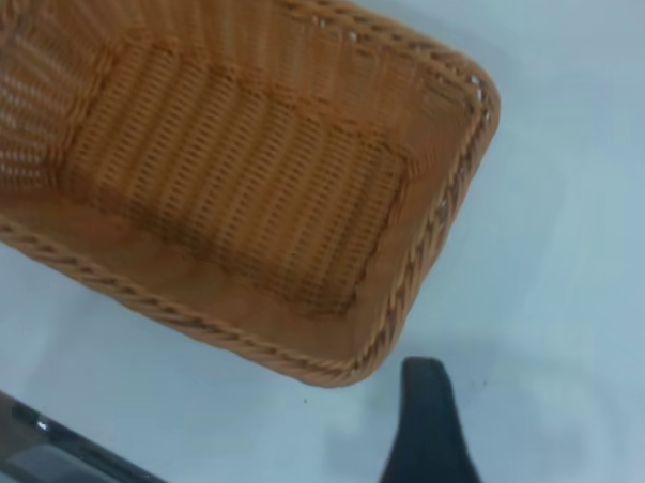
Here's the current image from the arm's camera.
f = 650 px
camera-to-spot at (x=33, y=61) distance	40.1 cm.
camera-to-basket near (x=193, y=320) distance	34.8 cm.
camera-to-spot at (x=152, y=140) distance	44.1 cm.
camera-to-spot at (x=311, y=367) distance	33.4 cm.
